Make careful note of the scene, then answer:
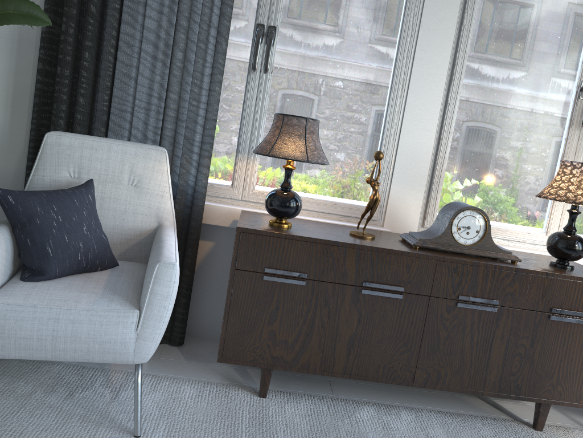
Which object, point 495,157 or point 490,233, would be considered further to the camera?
point 495,157

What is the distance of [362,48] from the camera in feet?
7.03

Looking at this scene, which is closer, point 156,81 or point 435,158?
point 156,81

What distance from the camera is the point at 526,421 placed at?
1.95 metres

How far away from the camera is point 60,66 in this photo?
1.91 metres

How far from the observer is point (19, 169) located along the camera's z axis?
2109 millimetres

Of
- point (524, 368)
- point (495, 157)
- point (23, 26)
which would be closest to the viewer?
point (524, 368)

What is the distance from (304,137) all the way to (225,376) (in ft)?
3.14

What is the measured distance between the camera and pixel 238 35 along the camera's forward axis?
2.11 meters

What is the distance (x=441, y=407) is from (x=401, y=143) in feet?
3.53

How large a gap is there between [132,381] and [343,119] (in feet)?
4.33

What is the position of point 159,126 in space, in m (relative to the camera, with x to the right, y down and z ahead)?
(-0.52, -0.28, 1.97)

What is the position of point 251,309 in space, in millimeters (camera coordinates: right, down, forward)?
(-135, 378, 1727)

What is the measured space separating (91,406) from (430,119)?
1.68 m

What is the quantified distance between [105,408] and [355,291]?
89cm

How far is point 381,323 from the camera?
176 cm

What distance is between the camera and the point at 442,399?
2.02 metres

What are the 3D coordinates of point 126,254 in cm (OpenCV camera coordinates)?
(-61, 21, 188)

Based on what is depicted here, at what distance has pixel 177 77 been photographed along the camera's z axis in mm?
1935

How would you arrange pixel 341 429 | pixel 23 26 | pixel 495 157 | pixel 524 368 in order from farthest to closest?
pixel 495 157, pixel 23 26, pixel 524 368, pixel 341 429

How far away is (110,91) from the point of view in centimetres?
198

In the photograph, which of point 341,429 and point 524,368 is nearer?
point 341,429

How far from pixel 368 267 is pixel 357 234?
0.16 meters
